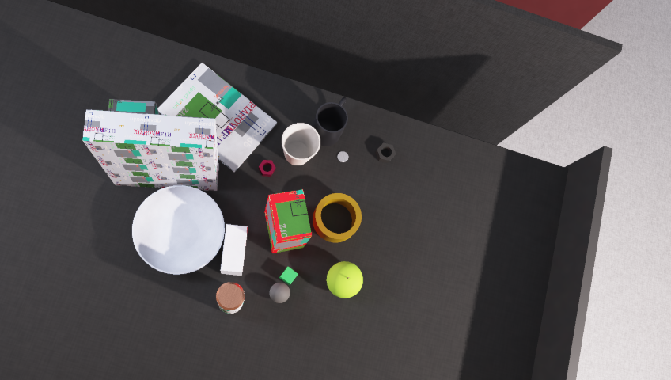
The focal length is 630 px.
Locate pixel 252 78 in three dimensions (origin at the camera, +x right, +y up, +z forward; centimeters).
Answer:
(-18.9, 25.4, 143.4)

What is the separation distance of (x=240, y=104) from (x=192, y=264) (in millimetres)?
368

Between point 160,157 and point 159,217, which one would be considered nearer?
point 160,157

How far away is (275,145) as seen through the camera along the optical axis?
140.5 cm

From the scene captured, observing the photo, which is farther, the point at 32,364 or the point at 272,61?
the point at 272,61

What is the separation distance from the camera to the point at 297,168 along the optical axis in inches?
55.15

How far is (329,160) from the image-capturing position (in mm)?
1417

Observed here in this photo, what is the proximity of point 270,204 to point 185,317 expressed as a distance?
30.4cm

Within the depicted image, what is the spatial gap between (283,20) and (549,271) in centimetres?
96.4

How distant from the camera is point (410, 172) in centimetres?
144.1

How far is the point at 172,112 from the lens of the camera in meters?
1.374

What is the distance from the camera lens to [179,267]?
1287 mm

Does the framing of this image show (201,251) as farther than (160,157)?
Yes

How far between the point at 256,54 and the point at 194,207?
810 mm

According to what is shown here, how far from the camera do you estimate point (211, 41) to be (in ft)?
6.543

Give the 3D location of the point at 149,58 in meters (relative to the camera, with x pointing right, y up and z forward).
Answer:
(-0.415, 0.295, 1.407)

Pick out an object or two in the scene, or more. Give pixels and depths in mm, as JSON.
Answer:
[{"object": "book", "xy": [227, 110], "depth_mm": 1394}, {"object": "mug", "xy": [331, 121], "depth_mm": 1435}, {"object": "box", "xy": [287, 221], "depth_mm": 1205}, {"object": "cube", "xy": [288, 275], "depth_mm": 1314}]

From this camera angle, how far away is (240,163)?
4.497 ft
